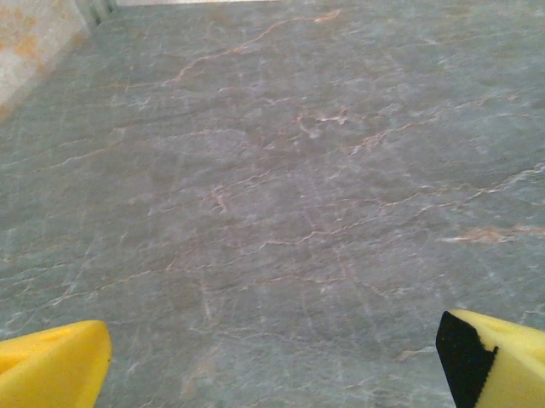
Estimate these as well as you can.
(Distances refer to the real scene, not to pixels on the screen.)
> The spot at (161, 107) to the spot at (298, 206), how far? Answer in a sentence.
They're about 160mm apart.
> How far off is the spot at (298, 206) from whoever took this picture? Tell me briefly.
Around 207mm.
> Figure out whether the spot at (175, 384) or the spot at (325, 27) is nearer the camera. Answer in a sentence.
Pretty sure it's the spot at (175, 384).
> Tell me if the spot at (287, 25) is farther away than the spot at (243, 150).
Yep
